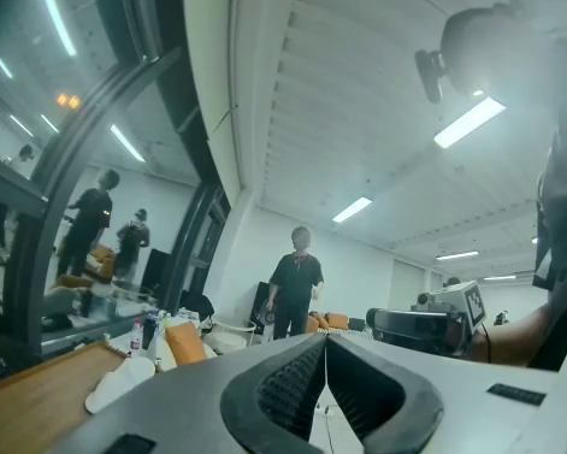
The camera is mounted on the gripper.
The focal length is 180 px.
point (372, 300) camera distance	4.21 m
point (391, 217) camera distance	3.32 m
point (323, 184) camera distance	3.20 m
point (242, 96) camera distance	1.66 m
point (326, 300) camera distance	4.05 m
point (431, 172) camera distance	1.93 m
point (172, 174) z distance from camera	4.51 m
